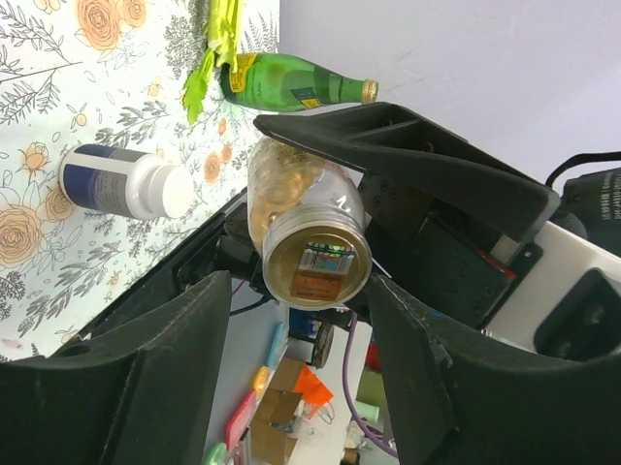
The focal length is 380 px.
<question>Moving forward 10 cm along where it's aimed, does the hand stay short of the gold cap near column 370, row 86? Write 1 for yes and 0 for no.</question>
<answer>1</answer>
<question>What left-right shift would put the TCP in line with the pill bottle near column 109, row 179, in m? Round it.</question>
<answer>Close to 0.13 m to the left.</answer>
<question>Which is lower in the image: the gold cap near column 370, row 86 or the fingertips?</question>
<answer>In the image, the fingertips appear lower than the gold cap near column 370, row 86.</answer>
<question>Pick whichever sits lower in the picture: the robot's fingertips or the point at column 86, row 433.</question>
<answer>The point at column 86, row 433 is lower in the picture.</answer>
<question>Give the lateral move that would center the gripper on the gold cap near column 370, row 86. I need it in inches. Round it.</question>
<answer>Close to 3 in to the right.</answer>
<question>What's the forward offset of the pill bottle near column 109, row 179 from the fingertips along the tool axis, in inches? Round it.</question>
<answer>It's 5 in.</answer>
